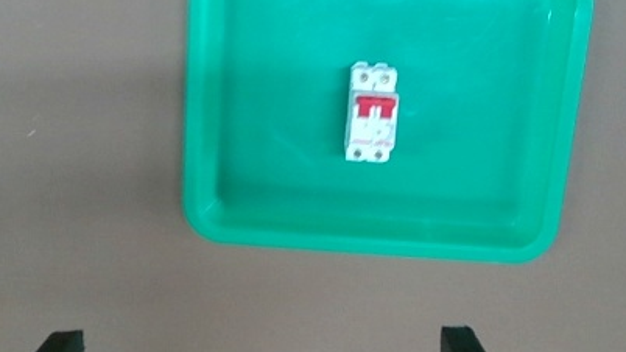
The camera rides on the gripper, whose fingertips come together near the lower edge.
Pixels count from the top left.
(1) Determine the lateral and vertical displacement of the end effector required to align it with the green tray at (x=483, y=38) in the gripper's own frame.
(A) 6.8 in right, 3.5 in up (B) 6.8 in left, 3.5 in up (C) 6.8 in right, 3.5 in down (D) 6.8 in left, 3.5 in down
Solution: (A) 6.8 in right, 3.5 in up
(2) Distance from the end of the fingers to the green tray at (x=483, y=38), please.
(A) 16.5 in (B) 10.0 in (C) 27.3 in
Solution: (A) 16.5 in
